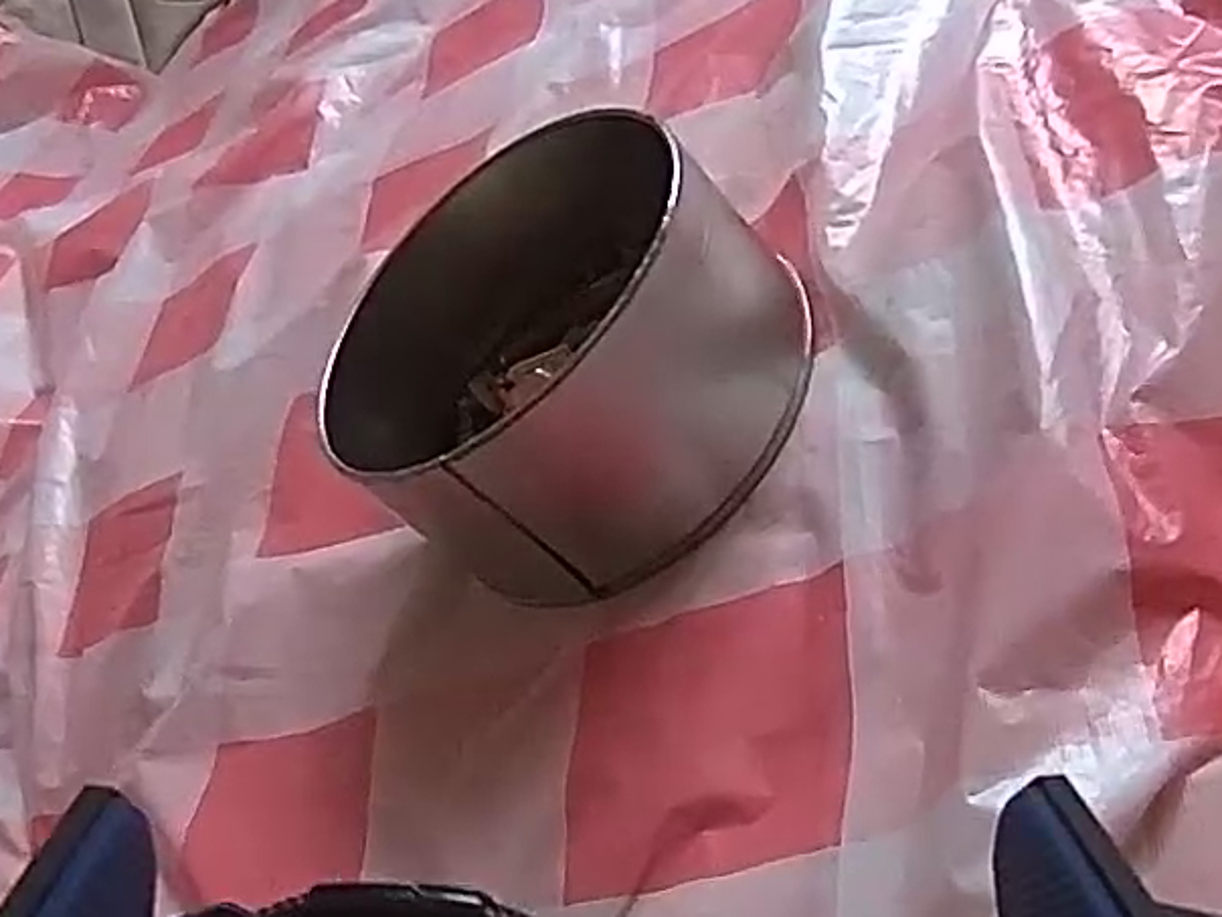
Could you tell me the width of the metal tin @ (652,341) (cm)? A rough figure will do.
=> Around 9 cm.
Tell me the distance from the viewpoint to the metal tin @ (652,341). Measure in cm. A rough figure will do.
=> Around 23 cm.
